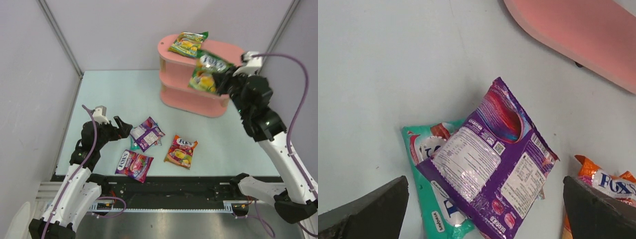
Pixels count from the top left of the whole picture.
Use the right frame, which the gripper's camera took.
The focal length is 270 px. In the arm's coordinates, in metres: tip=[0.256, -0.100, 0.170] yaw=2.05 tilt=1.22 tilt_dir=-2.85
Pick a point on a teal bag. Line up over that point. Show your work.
Teal bag: pixel (431, 205)
Going straight down, the gripper lands at: (419, 204)
Offset right in the image: about 0.012 m
Offset up in the image: about -0.002 m
Image right, in the arm's axes = (cos(yaw), sin(yaw)) = (cos(2.05), sin(2.05)) = (-0.461, 0.887)
Image up, in the arm's axes = (-sin(yaw), cos(yaw)) = (-0.887, -0.461)
Move = offset right * image right + offset up * image up = 0.012 * (-0.461, 0.887) + (-0.002) * (-0.887, -0.461) = (-0.004, 0.012) m
New position = tip + move = (0.256, -0.100) + (-0.004, 0.012) = (0.252, -0.088) m
Distance to move = sqrt((-0.004)^2 + 0.012^2) = 0.013 m
Lined up before the move (within 0.02 m)? 0.013 < 0.02, so yes
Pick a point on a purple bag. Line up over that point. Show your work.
Purple bag: pixel (492, 161)
Going straight down, the gripper lands at: (419, 204)
Offset right in the image: about 0.063 m
Offset up in the image: about 0.043 m
Image right, in the arm's axes = (cos(yaw), sin(yaw)) = (cos(2.05), sin(2.05)) = (-0.461, 0.887)
Image up, in the arm's axes = (-sin(yaw), cos(yaw)) = (-0.887, -0.461)
Move = offset right * image right + offset up * image up = 0.063 * (-0.461, 0.887) + 0.043 * (-0.887, -0.461) = (-0.067, 0.036) m
New position = tip + move = (0.256, -0.100) + (-0.067, 0.036) = (0.189, -0.064) m
Distance to move = sqrt((-0.067)^2 + 0.036^2) = 0.076 m
Lined up before the move (within 0.02 m)? 0.076 >= 0.02, so no
